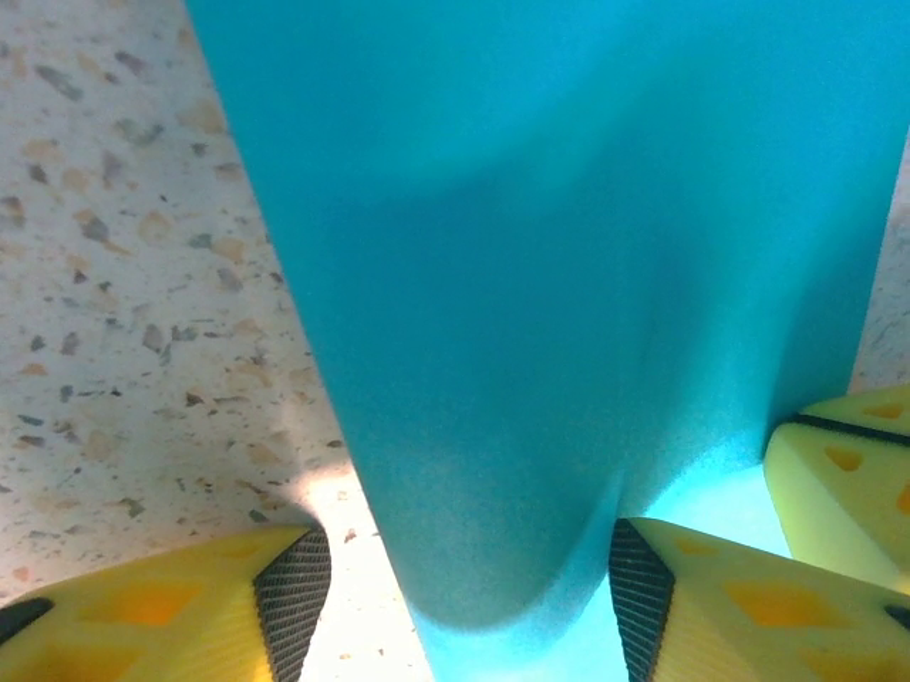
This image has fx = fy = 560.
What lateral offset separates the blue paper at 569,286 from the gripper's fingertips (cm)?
For the blue paper at 569,286: 1.5cm to the right.

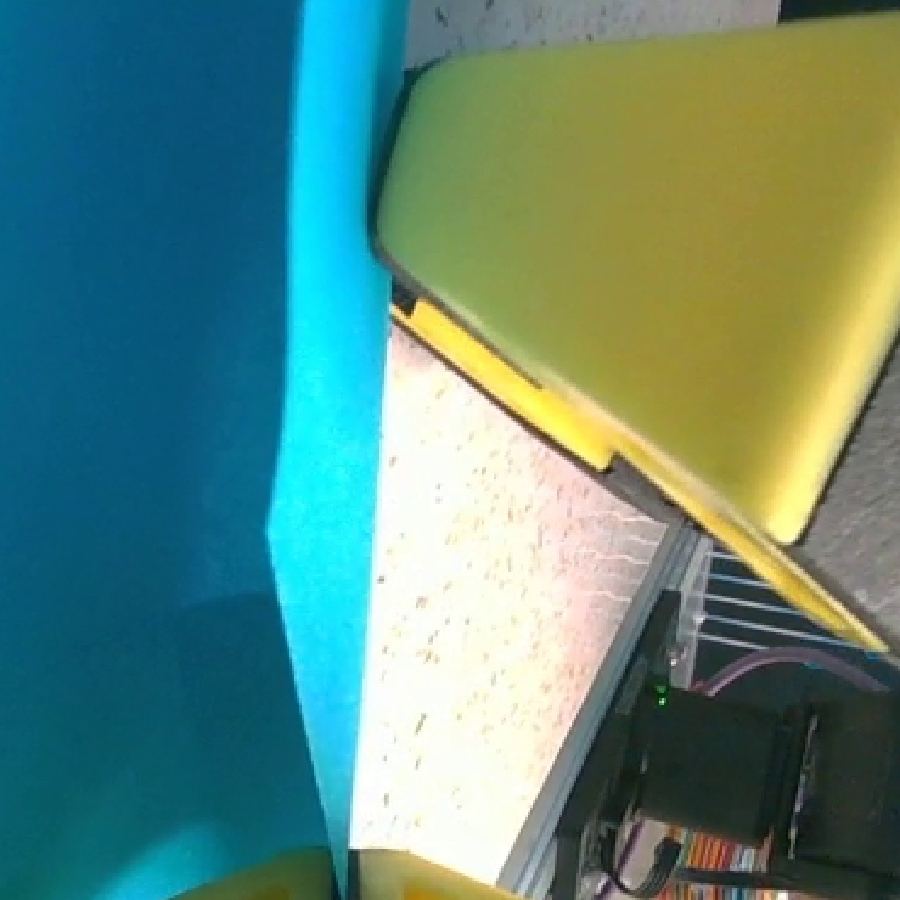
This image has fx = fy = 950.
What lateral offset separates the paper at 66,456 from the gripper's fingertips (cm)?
For the paper at 66,456: 2.4cm to the left.

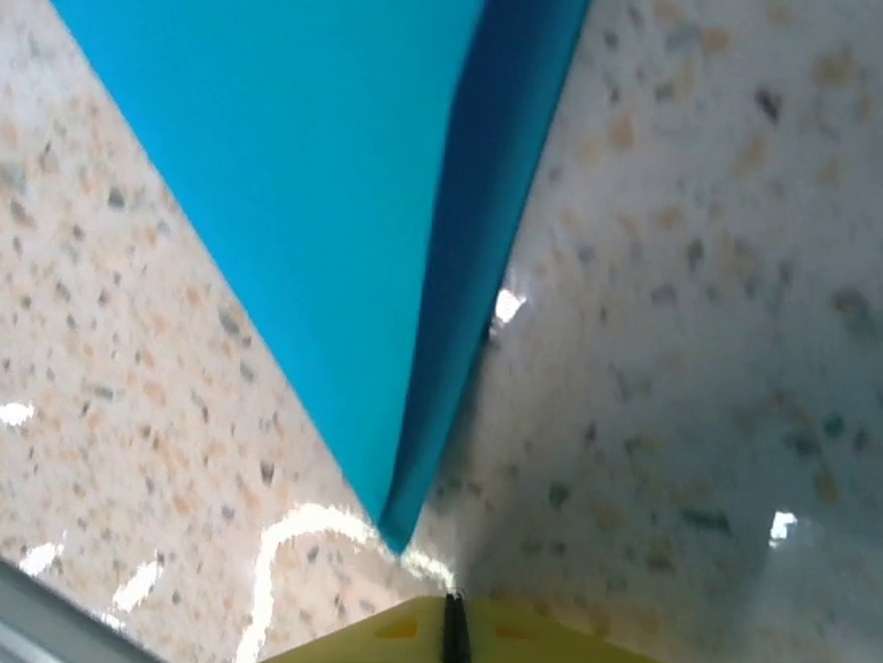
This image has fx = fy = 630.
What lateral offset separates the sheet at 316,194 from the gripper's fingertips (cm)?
For the sheet at 316,194: 1.7cm to the left.

